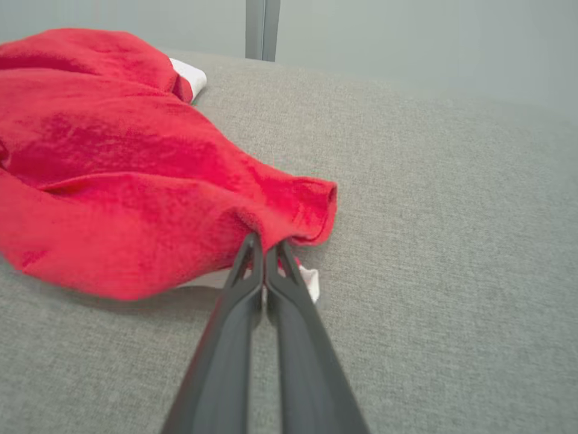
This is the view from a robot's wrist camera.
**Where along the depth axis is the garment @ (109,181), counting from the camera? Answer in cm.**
About 15.0 cm.

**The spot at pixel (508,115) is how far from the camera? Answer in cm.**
Depth: 34.8 cm.

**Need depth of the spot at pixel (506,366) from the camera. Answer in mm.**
Maybe 151 mm.

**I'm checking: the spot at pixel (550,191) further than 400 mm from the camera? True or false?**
False.

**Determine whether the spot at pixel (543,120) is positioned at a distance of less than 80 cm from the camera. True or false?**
True.

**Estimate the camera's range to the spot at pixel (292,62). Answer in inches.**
About 27.0 in.

